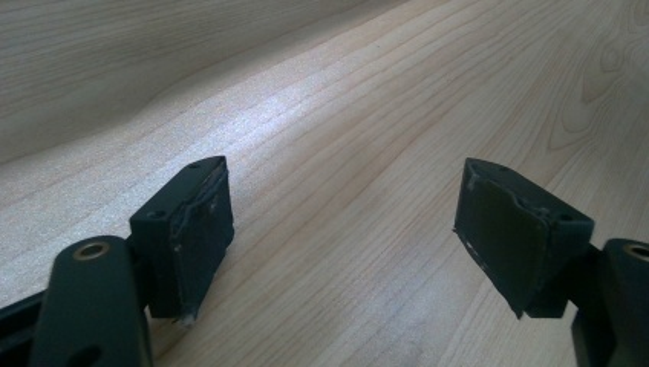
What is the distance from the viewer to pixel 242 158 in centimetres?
12.3

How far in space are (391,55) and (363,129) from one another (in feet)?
0.169

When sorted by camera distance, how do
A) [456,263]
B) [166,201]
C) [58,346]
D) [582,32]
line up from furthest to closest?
[582,32]
[456,263]
[166,201]
[58,346]

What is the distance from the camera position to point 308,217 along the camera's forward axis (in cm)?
12.5

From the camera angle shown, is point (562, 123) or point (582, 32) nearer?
point (562, 123)

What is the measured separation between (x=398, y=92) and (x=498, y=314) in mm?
112

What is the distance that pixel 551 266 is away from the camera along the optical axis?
2.70 inches

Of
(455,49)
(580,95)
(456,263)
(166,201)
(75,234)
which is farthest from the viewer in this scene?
(580,95)

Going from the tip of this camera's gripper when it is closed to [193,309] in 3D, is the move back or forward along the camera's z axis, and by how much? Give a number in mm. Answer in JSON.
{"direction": "back", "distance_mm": 33}

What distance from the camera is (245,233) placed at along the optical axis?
4.51 inches

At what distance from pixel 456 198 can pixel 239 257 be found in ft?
0.340

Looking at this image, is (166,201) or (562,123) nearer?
(166,201)

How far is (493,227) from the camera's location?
3.29 inches

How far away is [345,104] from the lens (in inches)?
5.91

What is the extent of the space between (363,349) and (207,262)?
0.067 metres

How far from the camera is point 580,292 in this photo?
0.068m

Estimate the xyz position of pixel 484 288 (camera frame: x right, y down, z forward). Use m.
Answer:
(0.070, 0.046, 0.145)

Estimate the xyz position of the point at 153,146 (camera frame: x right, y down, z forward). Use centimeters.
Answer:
(-5.8, -1.3, 11.2)

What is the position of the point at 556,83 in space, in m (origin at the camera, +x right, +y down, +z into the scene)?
(0.161, -0.070, 0.229)

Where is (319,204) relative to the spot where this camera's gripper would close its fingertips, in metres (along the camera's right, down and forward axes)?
(-0.007, 0.013, 0.021)

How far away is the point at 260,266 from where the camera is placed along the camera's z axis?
0.113m

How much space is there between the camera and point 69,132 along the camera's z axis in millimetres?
104

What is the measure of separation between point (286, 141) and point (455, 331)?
0.334 feet

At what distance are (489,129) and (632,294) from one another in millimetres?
143

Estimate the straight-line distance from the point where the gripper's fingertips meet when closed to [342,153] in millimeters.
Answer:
34

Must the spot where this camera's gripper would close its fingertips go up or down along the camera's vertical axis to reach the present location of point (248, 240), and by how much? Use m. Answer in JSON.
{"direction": "down", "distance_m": 0.024}

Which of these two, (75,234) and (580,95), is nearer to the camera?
(75,234)
